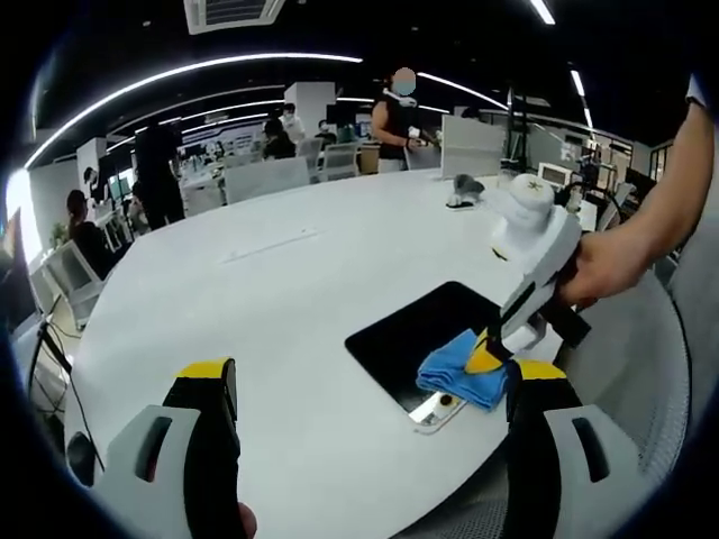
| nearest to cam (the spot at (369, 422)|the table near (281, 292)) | the spot at (369, 422) |
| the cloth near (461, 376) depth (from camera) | 0.229 m |
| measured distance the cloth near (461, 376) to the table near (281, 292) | 0.329 m |
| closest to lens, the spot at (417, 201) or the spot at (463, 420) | the spot at (463, 420) |
